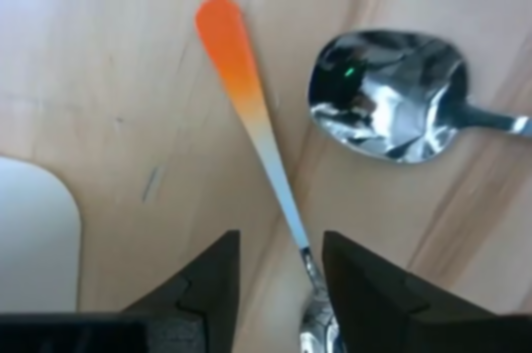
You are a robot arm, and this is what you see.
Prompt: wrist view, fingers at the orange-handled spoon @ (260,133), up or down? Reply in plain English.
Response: Per the wrist feed, pointing the jaws at the orange-handled spoon @ (260,133) needs a move up.

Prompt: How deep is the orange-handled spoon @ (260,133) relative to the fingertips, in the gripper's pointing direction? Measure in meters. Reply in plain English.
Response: The axial distance from the jaws to the orange-handled spoon @ (260,133) is 0.026 m.

